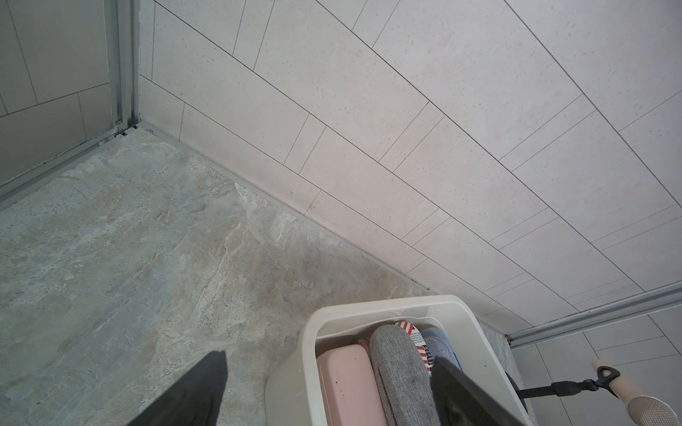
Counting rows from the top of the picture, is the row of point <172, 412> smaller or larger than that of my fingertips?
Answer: larger
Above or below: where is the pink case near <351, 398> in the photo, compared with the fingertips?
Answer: below
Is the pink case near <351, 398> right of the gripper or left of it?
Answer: right
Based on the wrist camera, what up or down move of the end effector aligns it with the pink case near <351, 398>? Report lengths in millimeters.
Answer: down: 173
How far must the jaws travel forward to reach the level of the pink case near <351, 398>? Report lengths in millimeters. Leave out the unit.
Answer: 81
